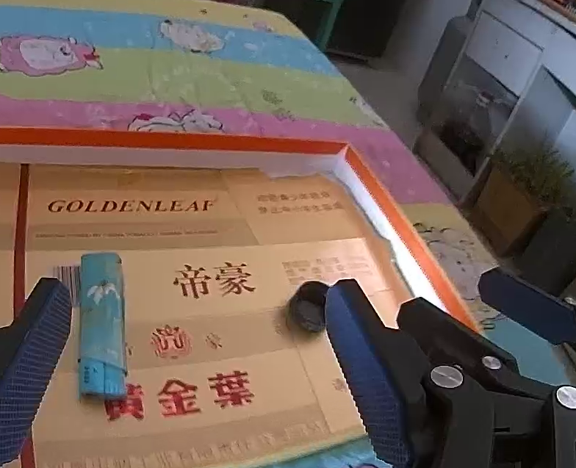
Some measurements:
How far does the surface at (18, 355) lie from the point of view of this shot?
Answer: 7.8cm
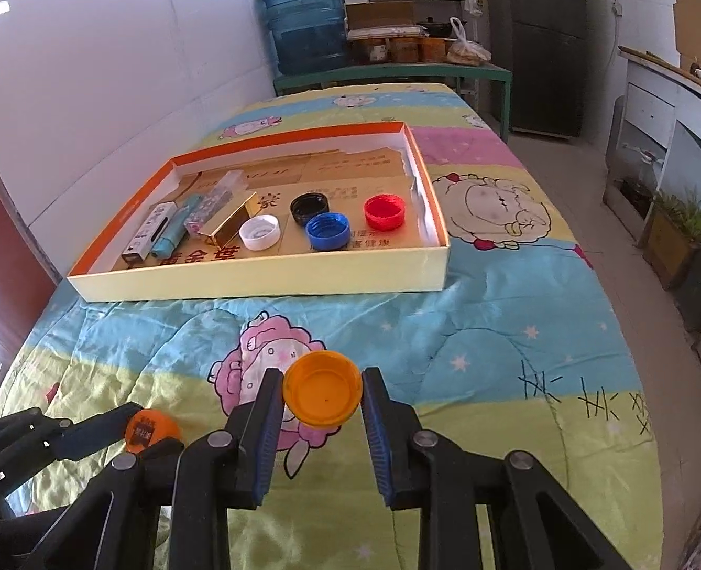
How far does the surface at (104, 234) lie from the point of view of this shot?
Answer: 24.7cm
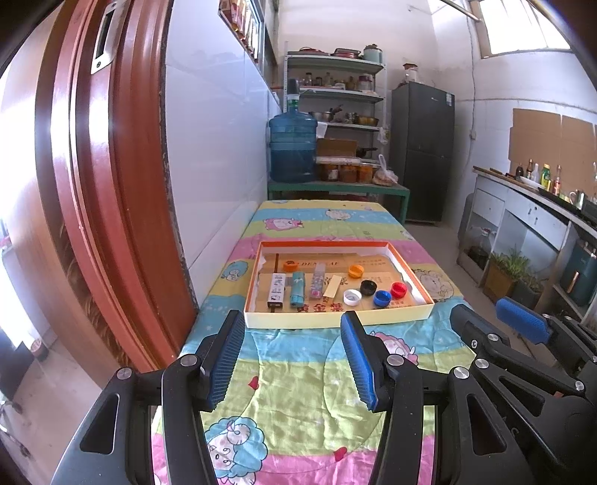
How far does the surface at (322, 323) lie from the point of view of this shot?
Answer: 32.6cm
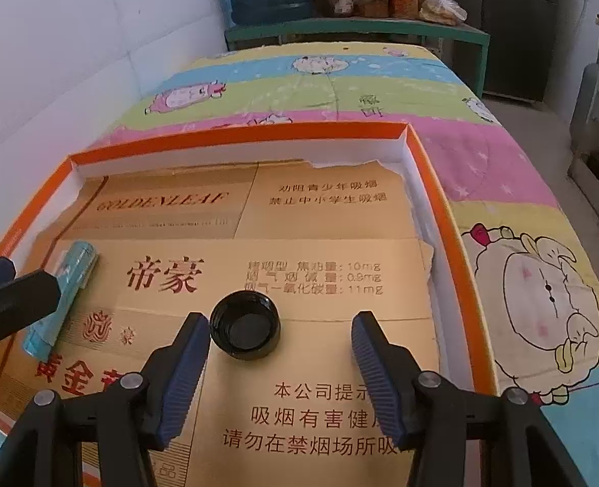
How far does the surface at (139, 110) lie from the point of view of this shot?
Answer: 37.7cm
